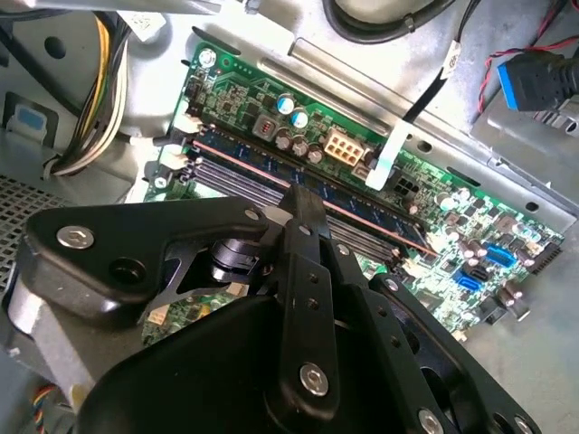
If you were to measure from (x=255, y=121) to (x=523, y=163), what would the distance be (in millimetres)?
127

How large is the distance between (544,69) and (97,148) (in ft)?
0.674

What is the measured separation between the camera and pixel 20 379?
15.8cm

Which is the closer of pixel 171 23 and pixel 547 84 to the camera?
pixel 547 84

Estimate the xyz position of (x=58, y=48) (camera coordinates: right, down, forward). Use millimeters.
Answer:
(-116, -84, 178)

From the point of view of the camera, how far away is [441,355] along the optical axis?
3.70 inches

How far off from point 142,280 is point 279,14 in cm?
15.6

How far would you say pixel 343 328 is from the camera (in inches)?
3.51

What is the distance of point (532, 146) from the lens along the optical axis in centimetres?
15.5

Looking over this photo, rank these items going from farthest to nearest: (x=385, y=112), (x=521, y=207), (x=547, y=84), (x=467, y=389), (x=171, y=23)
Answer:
(x=521, y=207), (x=385, y=112), (x=171, y=23), (x=547, y=84), (x=467, y=389)

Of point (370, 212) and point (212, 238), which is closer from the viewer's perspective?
point (212, 238)

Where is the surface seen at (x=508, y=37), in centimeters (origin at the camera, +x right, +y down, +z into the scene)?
(11.2, -9.1, 18.0)

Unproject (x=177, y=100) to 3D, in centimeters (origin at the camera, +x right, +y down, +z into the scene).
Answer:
(-5.7, -5.9, 18.2)

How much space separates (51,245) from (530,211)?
254mm

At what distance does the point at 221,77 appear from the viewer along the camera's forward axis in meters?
0.176

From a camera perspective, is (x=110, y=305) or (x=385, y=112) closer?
(x=110, y=305)

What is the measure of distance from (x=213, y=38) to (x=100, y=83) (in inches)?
2.38

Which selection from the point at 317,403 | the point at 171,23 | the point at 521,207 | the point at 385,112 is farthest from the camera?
the point at 521,207

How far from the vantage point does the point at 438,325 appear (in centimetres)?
10.4

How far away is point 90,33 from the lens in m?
0.174

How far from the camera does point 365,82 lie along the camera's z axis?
0.190m

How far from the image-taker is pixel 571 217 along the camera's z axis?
0.732ft

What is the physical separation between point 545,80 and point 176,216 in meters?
0.148
